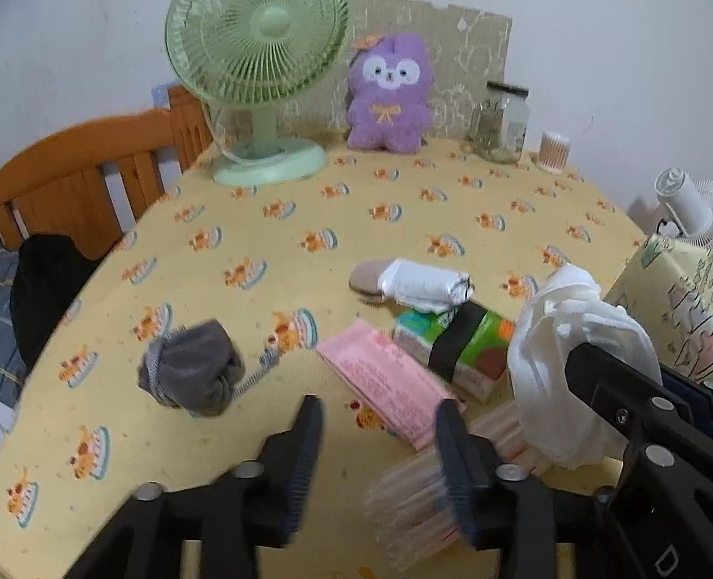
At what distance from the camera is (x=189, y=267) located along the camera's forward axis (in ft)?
0.955

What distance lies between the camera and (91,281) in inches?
10.99

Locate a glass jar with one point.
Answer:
(501,121)

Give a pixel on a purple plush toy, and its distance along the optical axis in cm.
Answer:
(389, 93), 47.5 cm

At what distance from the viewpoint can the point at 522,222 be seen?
36.3cm

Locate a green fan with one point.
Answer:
(254,59)

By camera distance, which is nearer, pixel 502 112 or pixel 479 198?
pixel 479 198

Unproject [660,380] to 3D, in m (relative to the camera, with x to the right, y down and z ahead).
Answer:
(0.097, 0.027, 0.076)

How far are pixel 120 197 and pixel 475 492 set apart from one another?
0.867 metres

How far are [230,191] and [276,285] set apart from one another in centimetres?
21.9

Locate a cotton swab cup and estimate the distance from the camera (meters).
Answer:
(554, 149), 0.498 meters

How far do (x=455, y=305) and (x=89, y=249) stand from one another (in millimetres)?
925

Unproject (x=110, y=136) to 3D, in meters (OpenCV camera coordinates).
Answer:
(-0.522, -0.334, 0.539)

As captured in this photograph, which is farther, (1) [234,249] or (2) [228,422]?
(1) [234,249]

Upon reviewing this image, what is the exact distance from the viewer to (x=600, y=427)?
9.3 centimetres

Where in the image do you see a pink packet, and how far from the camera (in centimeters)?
(383,379), 19.2 centimeters

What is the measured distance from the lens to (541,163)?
533 millimetres

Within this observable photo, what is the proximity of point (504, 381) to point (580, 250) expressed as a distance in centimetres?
22.4

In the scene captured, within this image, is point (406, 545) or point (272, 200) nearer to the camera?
point (406, 545)

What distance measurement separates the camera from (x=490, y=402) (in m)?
0.187

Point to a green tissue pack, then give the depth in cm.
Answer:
(456, 339), 19.7 cm

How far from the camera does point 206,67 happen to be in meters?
0.280

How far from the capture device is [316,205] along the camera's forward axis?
37.7 cm
